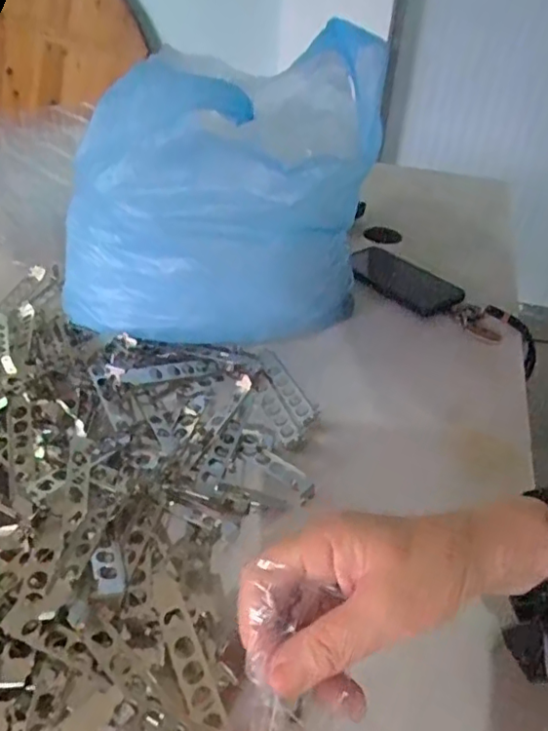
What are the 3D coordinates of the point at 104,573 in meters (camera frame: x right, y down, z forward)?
(-0.110, 0.136, 0.366)

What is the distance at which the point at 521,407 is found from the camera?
587 mm

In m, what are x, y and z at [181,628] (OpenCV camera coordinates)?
(-0.058, 0.167, 0.356)

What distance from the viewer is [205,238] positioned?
1.593 ft

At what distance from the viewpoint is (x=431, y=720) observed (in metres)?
0.336

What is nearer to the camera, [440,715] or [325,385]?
[440,715]

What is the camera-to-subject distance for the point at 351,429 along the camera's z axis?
1.747 feet

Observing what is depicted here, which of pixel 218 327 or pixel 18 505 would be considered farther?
pixel 218 327

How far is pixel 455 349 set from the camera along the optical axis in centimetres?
66.4

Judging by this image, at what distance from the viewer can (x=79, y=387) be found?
20.73 inches

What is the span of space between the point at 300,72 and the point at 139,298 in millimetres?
296

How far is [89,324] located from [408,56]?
1.176m

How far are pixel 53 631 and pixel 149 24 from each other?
2065mm

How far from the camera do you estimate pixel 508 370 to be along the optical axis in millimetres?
643

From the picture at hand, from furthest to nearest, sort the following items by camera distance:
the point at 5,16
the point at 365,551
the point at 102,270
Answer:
the point at 5,16 → the point at 102,270 → the point at 365,551

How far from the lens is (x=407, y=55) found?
1.367 meters

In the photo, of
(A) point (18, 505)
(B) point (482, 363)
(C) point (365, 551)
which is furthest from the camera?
(B) point (482, 363)

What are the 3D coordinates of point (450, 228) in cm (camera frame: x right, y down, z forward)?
(29.1, -22.7, 92.9)

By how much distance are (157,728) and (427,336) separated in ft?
1.657

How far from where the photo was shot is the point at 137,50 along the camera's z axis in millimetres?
1877

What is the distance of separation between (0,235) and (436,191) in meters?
0.631

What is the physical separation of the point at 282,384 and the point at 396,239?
0.455 m

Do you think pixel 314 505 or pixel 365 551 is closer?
pixel 365 551
